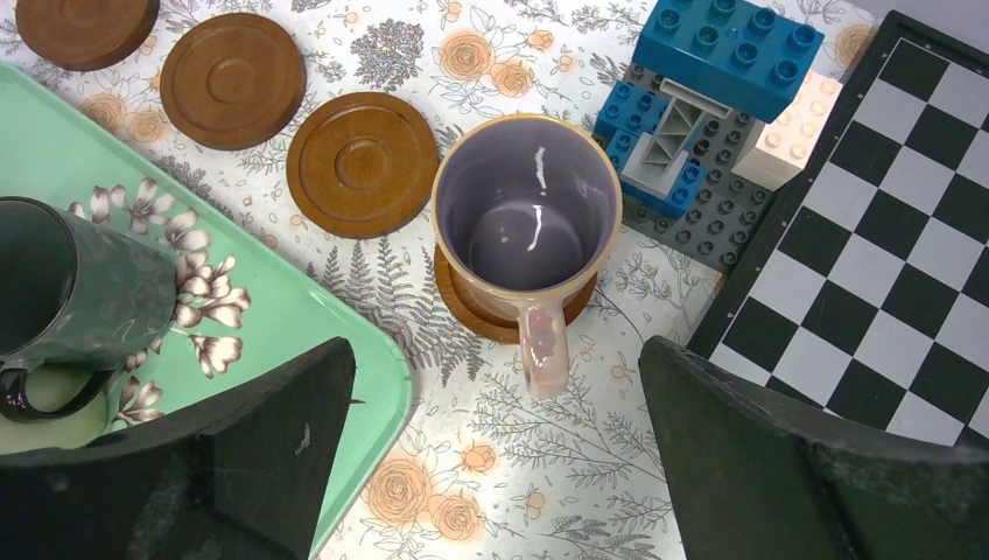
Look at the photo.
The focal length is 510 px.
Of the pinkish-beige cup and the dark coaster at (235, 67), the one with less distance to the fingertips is the pinkish-beige cup.
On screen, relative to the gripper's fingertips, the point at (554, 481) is lower.
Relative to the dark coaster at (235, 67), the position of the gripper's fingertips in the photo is lower.
